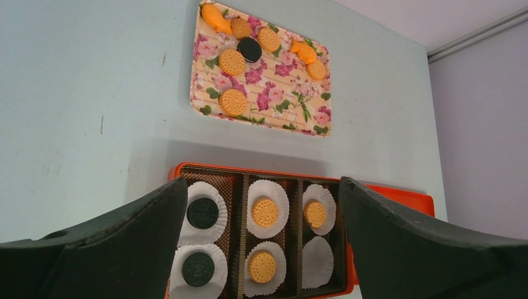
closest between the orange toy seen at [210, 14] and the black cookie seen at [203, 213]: The black cookie
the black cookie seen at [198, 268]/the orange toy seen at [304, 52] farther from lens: The orange toy
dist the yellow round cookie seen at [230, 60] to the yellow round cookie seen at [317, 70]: 20cm
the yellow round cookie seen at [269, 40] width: 5cm
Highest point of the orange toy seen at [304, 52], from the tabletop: 3cm
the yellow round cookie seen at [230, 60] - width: 5cm
